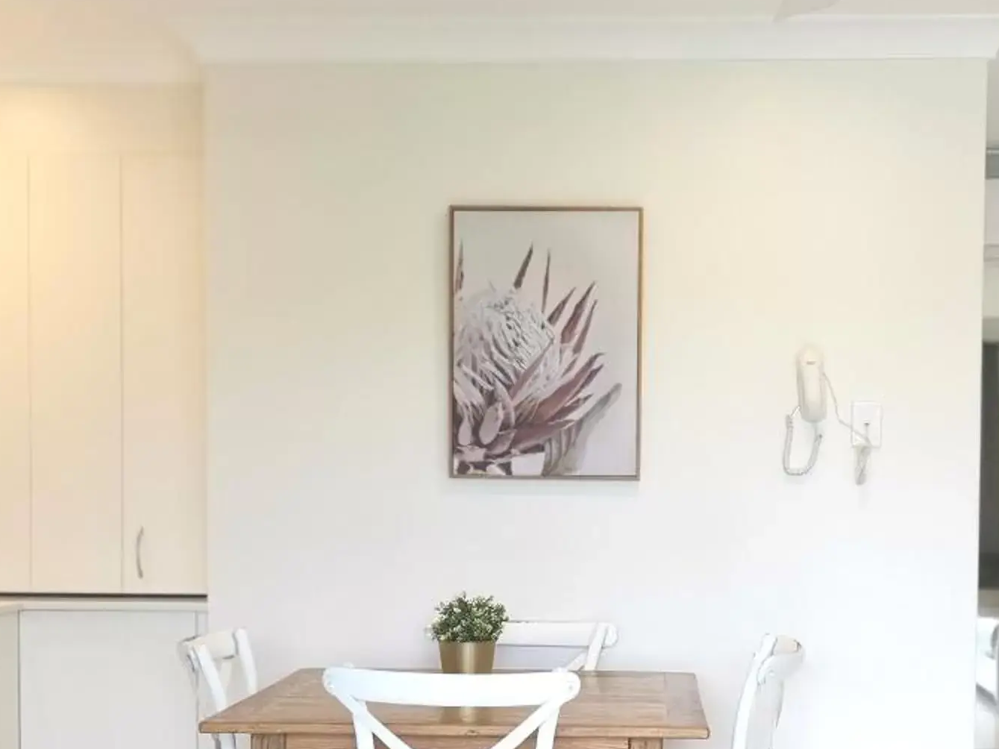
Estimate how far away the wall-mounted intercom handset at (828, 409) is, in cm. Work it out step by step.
Edges: (812, 347), (811, 473)
Physical span ≈ 32.5 cm
Apparent span = √((812 − 811)² + (473 − 347)²) = 126 px
Focal length ≈ 1470 px
Depth = focal length × physical span ÷ apparent span = 1470 × 32.5 ÷ 126 = 379.2 cm
